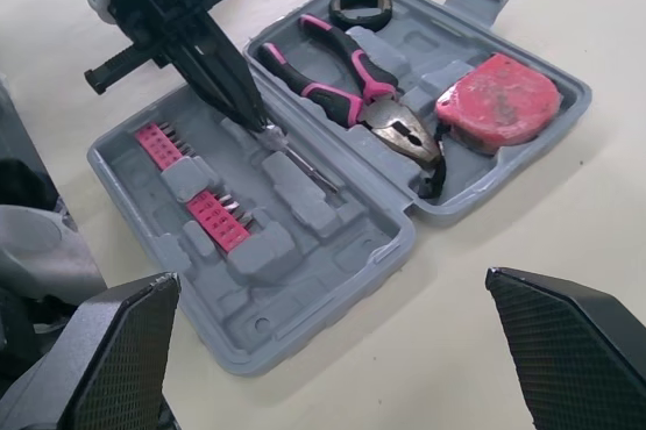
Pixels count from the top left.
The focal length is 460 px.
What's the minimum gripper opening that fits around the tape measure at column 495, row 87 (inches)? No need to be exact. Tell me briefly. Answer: The width across the tape measure at column 495, row 87 works out to 2 inches.
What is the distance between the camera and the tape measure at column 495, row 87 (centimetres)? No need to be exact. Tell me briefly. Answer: The camera is separated from the tape measure at column 495, row 87 by 26 centimetres.
